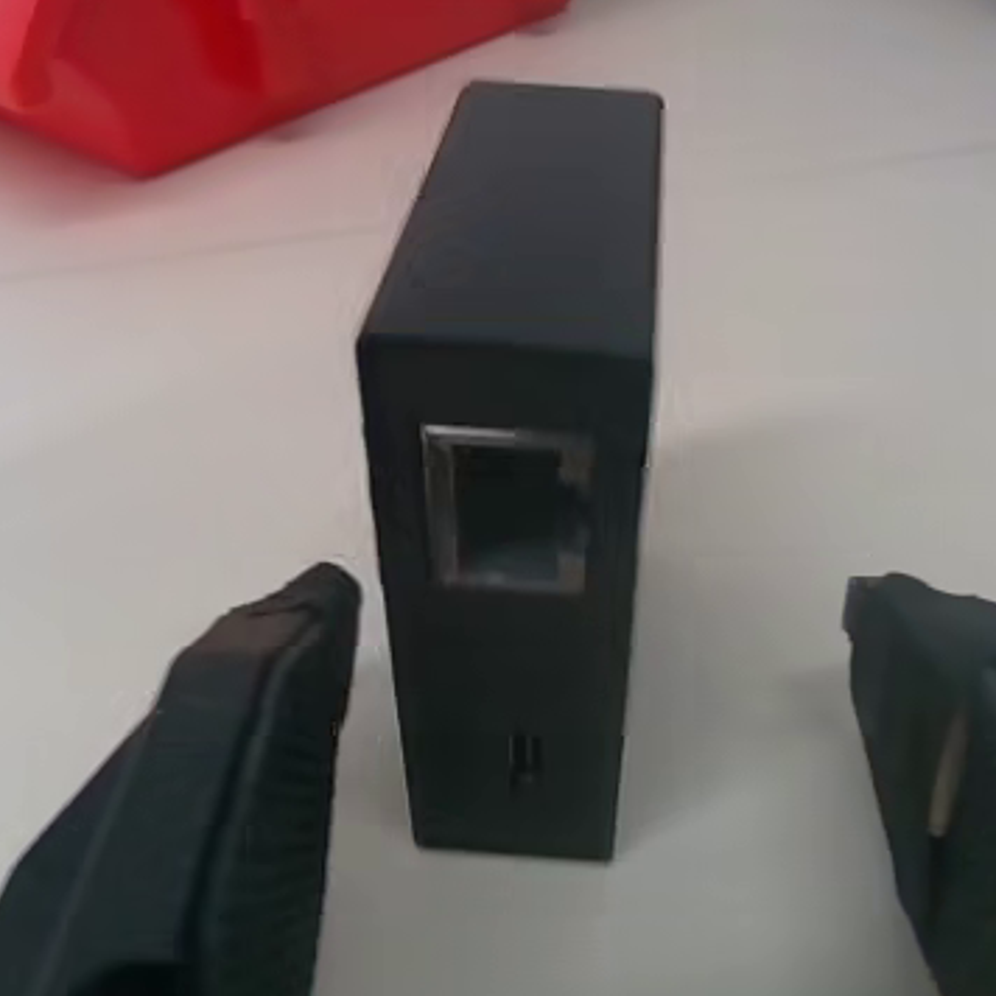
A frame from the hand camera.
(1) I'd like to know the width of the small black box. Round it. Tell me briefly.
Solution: A gripper closing on the small black box needs an opening of about 0.02 metres.
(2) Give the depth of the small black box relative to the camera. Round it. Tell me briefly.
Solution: Looking through the camera, the small black box is about 0.08 metres away.
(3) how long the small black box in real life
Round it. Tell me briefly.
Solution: The physical length of the small black box comes to roughly 0.07 metres.
